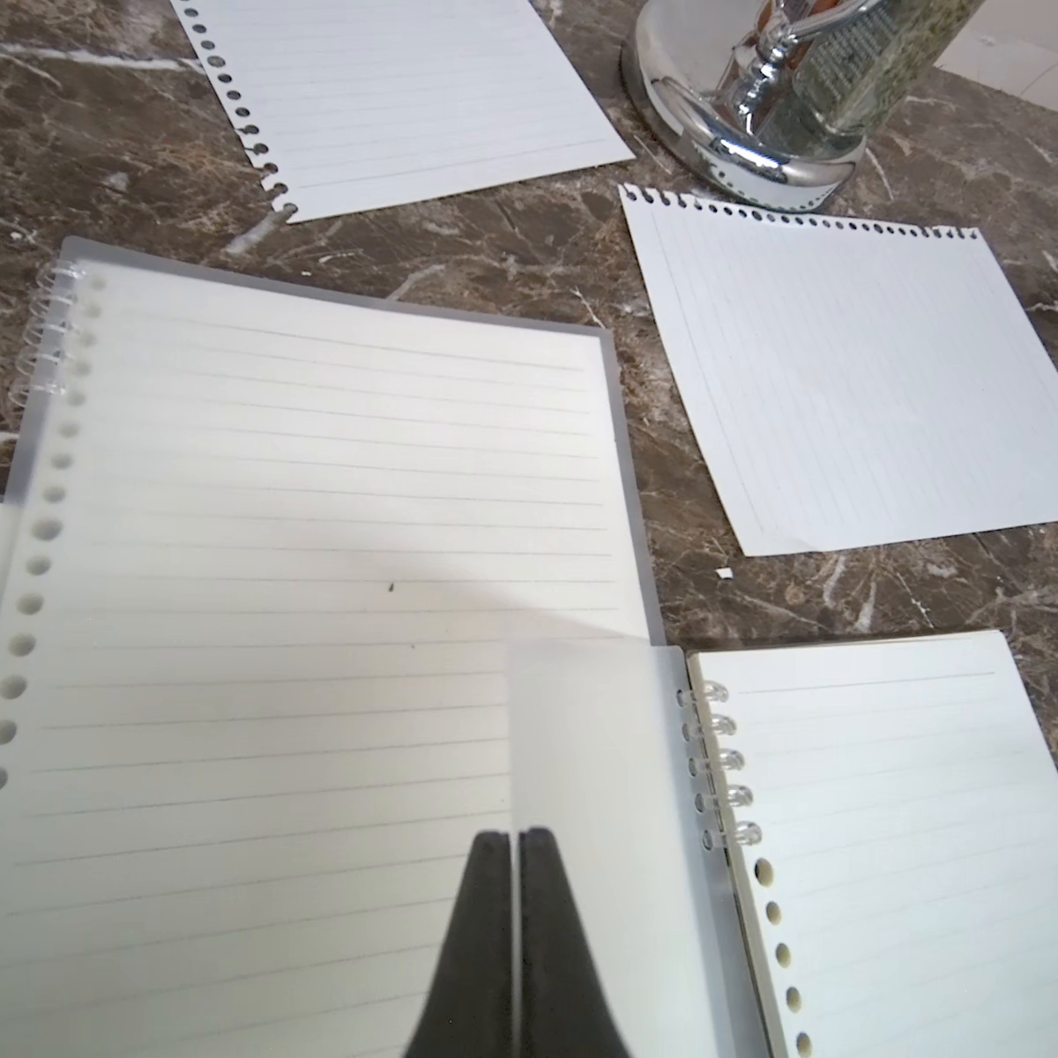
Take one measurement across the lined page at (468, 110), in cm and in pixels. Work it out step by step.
Actual size ≈ 17.6 cm
Opposite edges: (226, 110), (600, 110)
Size in the image = 600 − 226 = 374 px
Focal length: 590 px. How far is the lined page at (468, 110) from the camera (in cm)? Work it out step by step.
Distance from the camera = focal length × actual size ÷ size in the image = 590 × 17.6 ÷ 374 = 27.8 cm
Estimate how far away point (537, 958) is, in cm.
6.8
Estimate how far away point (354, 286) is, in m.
0.220
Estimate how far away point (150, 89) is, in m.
0.228
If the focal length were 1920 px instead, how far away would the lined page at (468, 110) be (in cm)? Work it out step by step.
Distance from the camera = focal length × actual size ÷ size in the image = 1920 × 17.6 ÷ 374 = 90.4 cm
